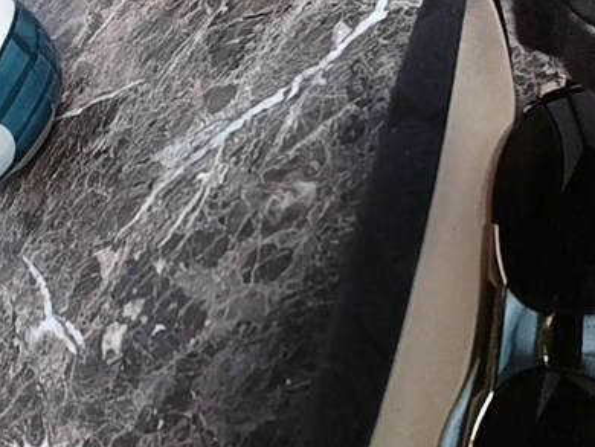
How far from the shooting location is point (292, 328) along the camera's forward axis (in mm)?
166

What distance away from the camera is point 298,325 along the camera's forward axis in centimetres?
16.5

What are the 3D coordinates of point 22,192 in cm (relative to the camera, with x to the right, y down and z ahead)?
(-15.0, -1.8, 25.8)

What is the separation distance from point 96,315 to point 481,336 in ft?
0.495

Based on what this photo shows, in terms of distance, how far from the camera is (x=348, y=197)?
17.7 cm

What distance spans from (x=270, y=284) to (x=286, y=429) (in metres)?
0.049

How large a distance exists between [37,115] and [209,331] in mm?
149

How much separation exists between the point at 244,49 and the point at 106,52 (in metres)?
0.102

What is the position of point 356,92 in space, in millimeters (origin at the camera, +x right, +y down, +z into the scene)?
(22, -50, 195)

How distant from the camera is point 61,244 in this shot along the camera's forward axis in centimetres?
22.7

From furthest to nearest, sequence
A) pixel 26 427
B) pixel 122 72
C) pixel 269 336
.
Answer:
pixel 122 72, pixel 26 427, pixel 269 336

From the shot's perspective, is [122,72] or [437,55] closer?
[437,55]

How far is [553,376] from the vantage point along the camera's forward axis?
105mm

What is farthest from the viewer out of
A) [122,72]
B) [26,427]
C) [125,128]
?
[122,72]

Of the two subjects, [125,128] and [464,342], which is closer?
[464,342]

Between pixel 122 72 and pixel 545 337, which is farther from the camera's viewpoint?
pixel 122 72

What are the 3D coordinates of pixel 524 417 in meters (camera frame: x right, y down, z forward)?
(0.051, 0.043, 0.105)

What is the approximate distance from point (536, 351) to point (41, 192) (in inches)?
9.37

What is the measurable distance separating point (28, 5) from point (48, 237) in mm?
257

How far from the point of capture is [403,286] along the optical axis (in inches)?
3.01

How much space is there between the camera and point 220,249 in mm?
189

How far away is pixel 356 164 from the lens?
0.595 ft

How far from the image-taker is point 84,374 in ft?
0.628
